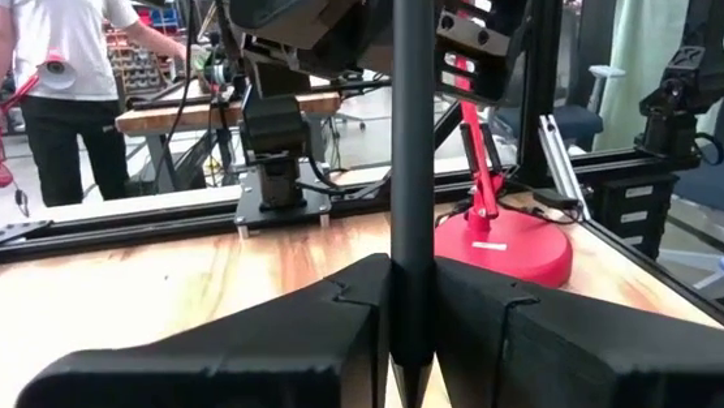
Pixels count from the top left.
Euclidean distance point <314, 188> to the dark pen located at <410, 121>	51.9 cm
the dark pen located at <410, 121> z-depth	9.2 cm
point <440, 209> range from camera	59.5 cm
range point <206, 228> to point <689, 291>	56.2 cm
